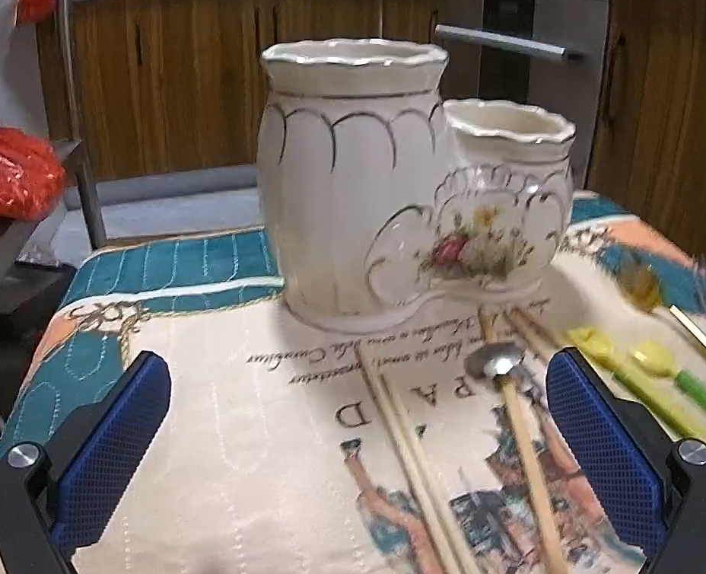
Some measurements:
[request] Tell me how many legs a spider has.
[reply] A spider has eight legs.
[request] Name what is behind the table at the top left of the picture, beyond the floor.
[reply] wooden cabinets
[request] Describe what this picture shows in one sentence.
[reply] A gripper with two blue pads reaches over a table covered with a printed cloth, where a floral white ceramic holder stands near chopsticks, a spoon and other utensils in a kitchen.
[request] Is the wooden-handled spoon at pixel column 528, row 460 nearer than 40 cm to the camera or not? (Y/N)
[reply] Y.
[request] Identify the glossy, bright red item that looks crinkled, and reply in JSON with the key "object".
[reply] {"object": "red plastic bag"}
